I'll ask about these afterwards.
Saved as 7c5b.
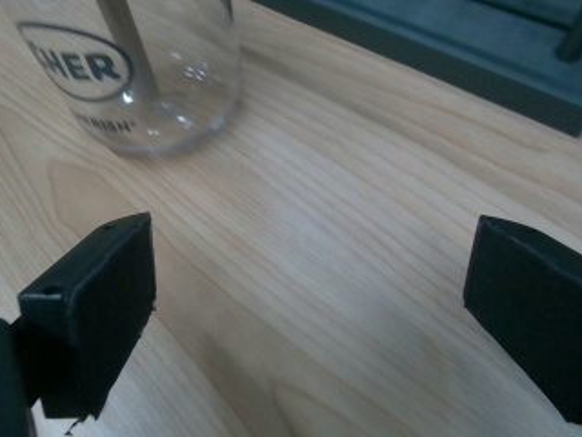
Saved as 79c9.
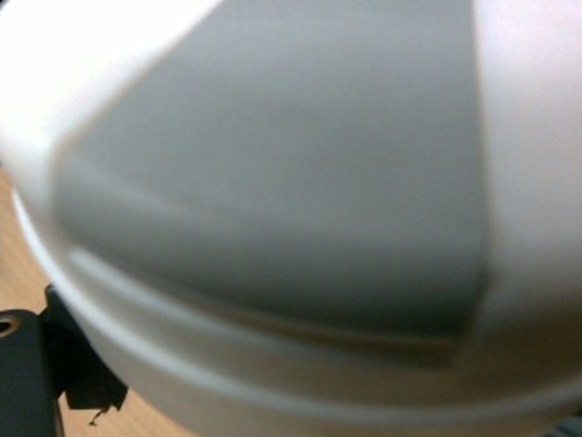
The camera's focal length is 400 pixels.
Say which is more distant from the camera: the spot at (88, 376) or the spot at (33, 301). spot at (33, 301)
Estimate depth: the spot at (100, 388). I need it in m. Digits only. 0.069
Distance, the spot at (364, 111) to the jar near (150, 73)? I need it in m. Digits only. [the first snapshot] 0.088
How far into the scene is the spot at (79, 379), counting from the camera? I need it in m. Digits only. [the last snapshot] 0.068
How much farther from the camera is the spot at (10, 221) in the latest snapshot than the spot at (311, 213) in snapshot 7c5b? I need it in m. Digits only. 0.217
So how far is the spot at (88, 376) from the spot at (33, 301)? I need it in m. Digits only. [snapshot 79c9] 0.270
